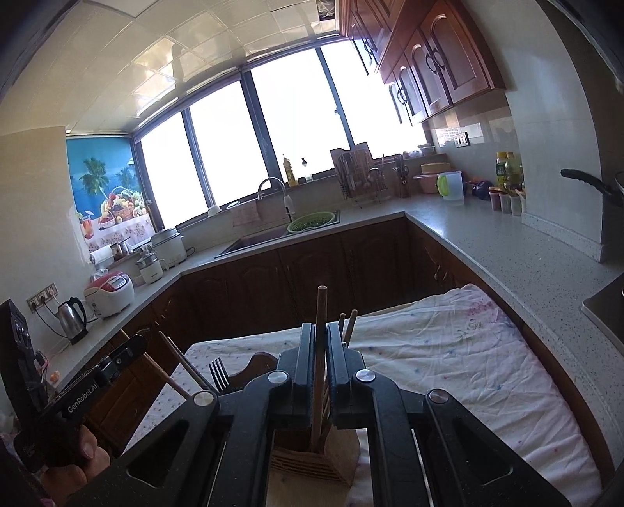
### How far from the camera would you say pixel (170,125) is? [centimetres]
That's 169.9 cm.

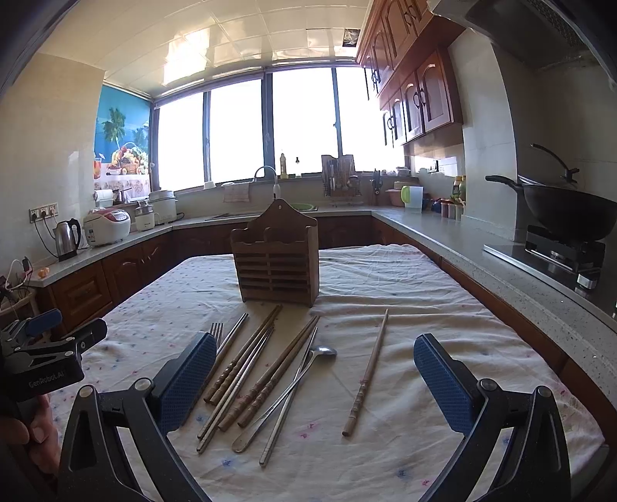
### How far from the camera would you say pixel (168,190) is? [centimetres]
That's 174.4 cm.

